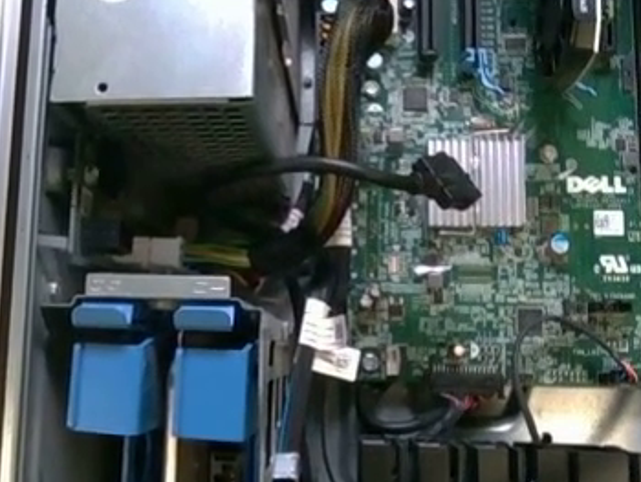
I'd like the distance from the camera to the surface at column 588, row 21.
11.5 in.
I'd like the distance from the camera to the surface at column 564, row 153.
14.0 in.
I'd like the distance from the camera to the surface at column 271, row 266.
11.3 in.
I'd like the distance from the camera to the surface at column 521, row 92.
14.2 in.
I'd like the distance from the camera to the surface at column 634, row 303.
13.5 in.
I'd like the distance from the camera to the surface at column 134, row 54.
8.4 in.
